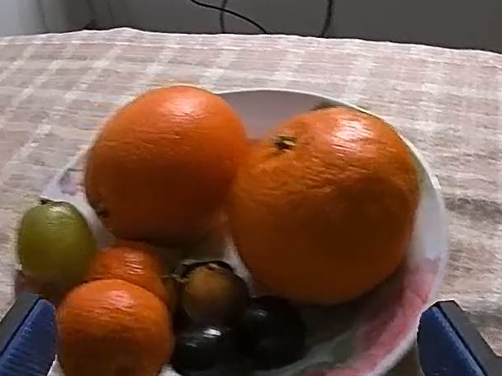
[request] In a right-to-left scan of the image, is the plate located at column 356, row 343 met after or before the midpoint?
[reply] before
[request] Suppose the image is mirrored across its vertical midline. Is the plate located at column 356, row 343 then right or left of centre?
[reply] left
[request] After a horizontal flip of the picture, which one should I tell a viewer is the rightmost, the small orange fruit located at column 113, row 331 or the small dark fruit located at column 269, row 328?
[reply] the small orange fruit
